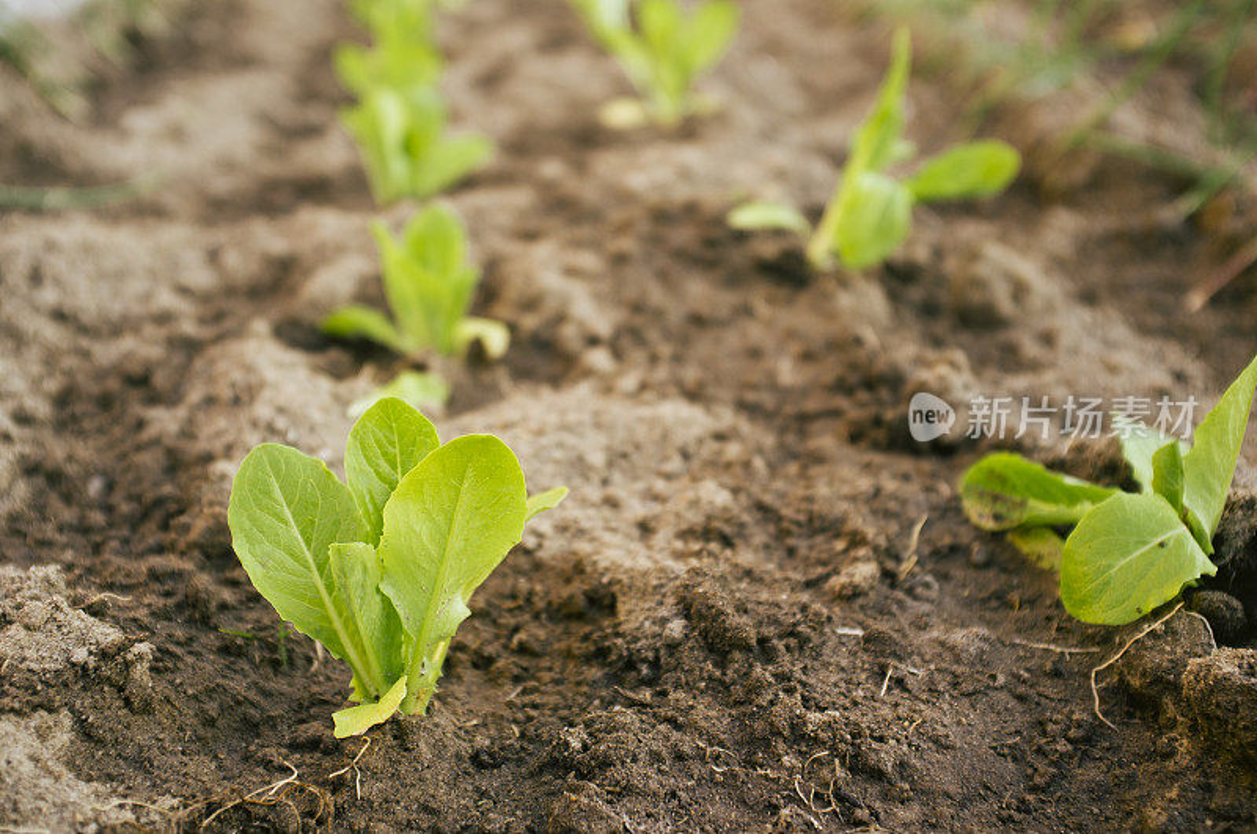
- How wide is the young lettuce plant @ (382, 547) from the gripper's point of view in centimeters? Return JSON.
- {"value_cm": 8.1}
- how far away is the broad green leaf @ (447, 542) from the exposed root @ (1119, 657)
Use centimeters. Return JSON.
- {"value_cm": 18.3}
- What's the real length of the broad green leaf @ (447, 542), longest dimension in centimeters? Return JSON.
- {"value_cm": 7.1}
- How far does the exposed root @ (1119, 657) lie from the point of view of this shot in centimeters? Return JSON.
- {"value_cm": 31.2}
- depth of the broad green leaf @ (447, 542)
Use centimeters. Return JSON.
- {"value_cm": 28.8}
